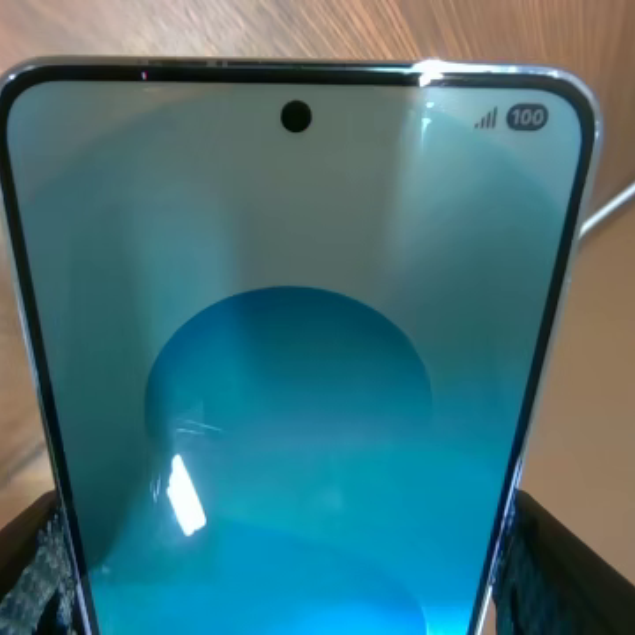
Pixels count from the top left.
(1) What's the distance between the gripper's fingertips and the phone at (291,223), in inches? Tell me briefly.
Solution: From the end effector fingertips to the phone at (291,223) it is 2.1 inches.
